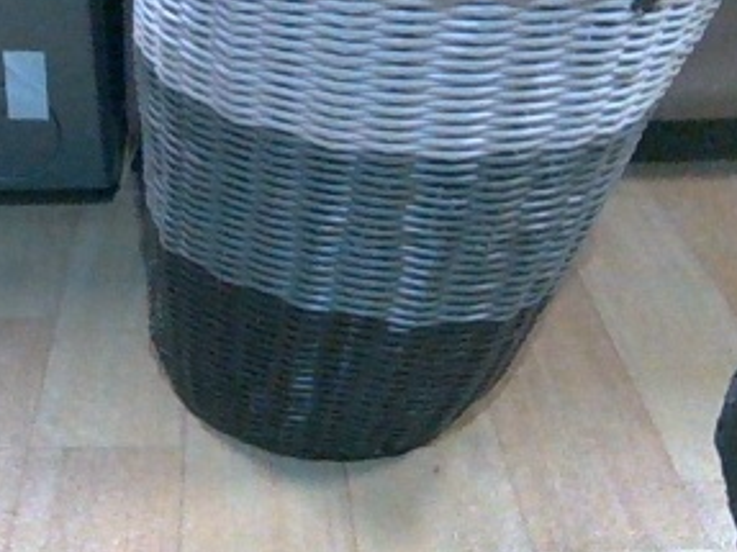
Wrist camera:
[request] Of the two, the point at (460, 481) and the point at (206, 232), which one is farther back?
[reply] My answer is the point at (460, 481).
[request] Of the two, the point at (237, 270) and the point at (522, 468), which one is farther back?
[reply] My answer is the point at (522, 468).
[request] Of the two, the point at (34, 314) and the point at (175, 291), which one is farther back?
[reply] My answer is the point at (34, 314).
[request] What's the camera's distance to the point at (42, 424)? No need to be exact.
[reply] It's roughly 0.81 m from the lens.
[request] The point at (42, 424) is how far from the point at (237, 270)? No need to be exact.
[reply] I get 0.24 m.
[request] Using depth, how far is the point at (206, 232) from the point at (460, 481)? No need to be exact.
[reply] About 0.28 m apart.
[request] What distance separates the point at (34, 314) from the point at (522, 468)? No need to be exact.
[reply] Just about 0.44 m.
